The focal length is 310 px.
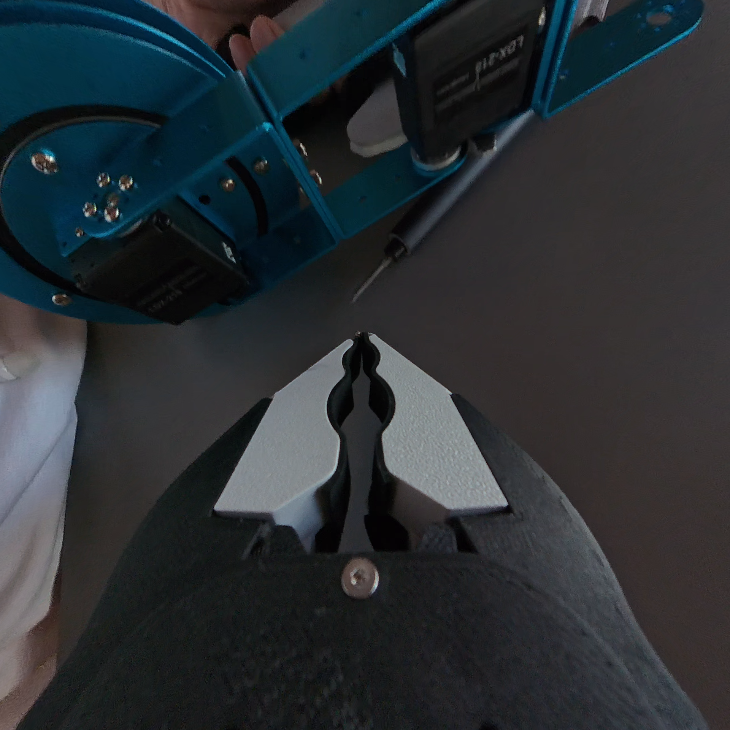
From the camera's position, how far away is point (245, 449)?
78 mm

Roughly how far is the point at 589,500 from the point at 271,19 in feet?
0.850

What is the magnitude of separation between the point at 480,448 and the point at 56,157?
0.145 meters

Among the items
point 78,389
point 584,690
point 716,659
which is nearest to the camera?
point 584,690

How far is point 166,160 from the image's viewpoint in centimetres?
8.7

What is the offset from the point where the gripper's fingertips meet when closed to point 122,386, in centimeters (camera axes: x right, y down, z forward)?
(-14.4, 2.6, 3.1)

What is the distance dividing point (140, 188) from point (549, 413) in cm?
16.9

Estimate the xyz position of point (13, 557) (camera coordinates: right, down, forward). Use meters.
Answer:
(-0.168, 0.092, 0.147)

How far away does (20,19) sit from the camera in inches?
2.85

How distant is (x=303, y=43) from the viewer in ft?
0.271

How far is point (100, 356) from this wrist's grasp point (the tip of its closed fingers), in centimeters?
17.0

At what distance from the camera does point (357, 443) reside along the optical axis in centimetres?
14.8

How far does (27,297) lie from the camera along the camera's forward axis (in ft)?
0.399

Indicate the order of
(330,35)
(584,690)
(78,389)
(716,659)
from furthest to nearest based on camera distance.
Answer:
(78,389)
(716,659)
(330,35)
(584,690)

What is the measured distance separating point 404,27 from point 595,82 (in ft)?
0.294

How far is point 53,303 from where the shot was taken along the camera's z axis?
0.129 metres

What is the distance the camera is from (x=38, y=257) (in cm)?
11.0

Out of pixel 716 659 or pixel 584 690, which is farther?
pixel 716 659

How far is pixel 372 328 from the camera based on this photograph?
0.160m

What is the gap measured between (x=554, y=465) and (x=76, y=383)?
256mm

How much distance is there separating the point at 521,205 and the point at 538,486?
0.485 ft

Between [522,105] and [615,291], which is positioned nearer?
[522,105]

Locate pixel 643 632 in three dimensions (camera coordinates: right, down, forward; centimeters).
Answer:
(9.8, 9.4, 10.8)

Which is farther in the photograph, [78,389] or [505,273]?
[78,389]

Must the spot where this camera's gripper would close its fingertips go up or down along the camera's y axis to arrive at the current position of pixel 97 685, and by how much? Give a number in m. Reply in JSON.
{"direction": "down", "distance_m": 0.055}

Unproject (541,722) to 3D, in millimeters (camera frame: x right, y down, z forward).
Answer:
(21, 43, 37)

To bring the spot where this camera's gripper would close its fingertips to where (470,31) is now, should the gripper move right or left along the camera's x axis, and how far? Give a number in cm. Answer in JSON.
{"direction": "right", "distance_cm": 3.1}
